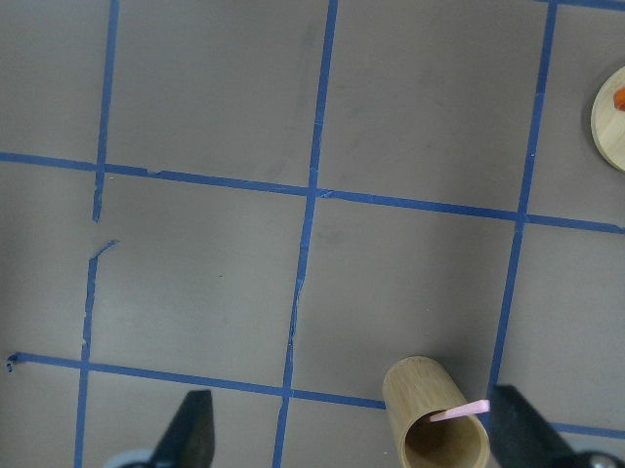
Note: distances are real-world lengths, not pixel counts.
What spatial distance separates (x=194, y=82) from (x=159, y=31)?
68mm

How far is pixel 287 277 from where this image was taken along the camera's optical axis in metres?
0.526

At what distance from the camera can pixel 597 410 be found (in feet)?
1.728

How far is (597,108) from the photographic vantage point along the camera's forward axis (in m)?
0.488

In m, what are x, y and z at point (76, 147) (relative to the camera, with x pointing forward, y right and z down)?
(0.522, -0.274, -0.100)

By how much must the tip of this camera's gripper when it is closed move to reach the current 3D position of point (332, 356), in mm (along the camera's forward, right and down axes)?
(372, 9, 86)

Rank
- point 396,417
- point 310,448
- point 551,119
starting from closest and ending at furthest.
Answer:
point 396,417
point 551,119
point 310,448

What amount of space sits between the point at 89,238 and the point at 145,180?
0.317 ft

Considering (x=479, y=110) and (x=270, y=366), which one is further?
(x=270, y=366)

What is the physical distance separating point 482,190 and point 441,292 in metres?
0.125

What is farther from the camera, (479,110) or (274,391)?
(274,391)

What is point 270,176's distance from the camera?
516 millimetres

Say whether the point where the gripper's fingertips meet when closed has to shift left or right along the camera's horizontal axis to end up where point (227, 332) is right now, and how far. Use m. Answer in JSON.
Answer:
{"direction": "left", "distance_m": 0.115}

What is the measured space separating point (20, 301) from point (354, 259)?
1.313ft

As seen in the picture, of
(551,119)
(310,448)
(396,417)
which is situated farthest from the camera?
(310,448)

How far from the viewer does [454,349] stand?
0.526 meters

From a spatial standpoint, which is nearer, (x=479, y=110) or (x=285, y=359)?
(x=479, y=110)

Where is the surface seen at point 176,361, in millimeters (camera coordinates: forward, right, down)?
(540, -164, 152)

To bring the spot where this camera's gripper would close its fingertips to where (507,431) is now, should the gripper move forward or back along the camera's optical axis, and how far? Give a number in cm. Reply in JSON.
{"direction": "back", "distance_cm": 2.8}

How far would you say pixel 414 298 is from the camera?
523 mm

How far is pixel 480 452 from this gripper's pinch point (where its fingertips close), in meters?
0.320

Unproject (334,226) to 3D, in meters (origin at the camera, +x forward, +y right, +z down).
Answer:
(0.519, 0.023, -0.008)

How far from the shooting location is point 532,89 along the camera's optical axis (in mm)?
496

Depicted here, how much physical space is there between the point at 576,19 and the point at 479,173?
192mm

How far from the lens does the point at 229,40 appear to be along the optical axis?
0.504 meters

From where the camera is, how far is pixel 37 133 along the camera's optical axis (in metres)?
0.522

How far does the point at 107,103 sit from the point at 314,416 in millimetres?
436
